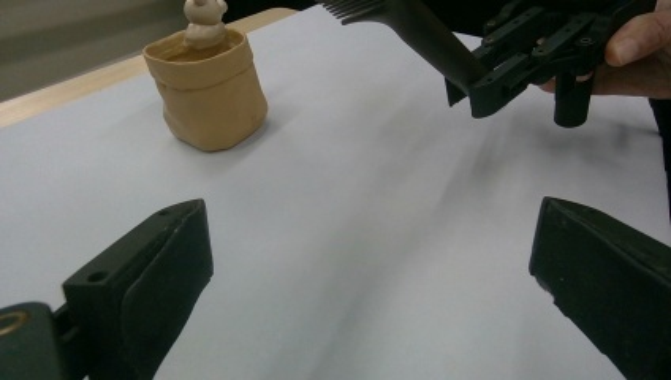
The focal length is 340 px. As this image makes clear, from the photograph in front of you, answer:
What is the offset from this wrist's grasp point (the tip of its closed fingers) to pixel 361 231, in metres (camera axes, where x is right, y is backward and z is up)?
(0.007, -0.114, -0.020)

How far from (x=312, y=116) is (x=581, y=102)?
21.9 cm

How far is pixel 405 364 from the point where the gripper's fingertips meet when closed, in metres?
0.098

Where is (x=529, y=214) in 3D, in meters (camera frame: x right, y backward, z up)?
(0.137, -0.243, -0.017)

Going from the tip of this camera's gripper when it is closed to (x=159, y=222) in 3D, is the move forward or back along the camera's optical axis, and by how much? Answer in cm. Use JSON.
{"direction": "back", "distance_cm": 3.6}

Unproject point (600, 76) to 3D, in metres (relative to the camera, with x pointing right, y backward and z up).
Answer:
(0.190, -0.245, 0.082)

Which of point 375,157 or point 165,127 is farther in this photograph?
point 165,127

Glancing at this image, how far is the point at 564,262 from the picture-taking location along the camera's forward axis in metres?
0.076

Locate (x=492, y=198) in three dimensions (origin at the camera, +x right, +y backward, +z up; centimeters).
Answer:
(11.7, -25.4, -0.6)

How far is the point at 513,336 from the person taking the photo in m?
0.177

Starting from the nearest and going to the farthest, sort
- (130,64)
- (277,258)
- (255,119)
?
1. (277,258)
2. (255,119)
3. (130,64)

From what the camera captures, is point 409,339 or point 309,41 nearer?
point 409,339

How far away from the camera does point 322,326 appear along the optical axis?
181mm

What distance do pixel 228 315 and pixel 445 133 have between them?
0.236 m

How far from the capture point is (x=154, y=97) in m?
0.347

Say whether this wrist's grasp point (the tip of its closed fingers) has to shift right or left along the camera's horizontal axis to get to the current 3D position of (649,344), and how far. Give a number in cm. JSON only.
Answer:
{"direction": "right", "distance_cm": 4.5}

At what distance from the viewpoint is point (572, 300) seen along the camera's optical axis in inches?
2.93

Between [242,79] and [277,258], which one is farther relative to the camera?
[242,79]

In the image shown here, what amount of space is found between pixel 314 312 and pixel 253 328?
3.2cm

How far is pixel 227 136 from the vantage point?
0.277m

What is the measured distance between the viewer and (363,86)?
37.7cm

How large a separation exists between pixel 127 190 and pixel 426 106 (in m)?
0.277

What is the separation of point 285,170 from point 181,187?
0.078 m

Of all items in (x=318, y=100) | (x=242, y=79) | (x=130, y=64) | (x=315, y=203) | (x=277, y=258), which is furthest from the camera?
(x=130, y=64)

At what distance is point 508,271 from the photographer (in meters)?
0.207

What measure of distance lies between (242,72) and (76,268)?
171 mm

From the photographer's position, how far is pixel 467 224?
0.235 metres
